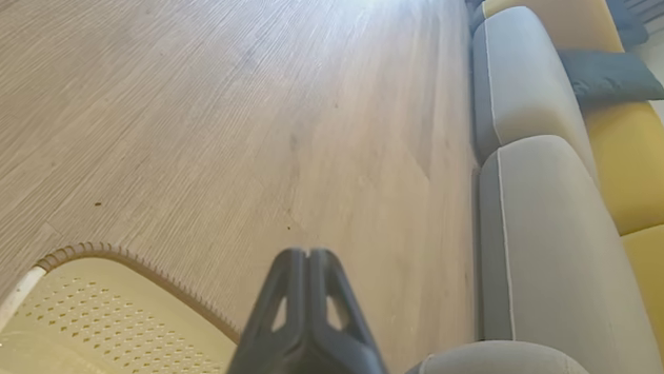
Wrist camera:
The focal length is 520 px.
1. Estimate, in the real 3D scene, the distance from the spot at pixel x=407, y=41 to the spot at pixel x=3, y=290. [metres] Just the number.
1.649
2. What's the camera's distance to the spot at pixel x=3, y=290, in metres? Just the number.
0.472
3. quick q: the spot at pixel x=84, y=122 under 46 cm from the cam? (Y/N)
N
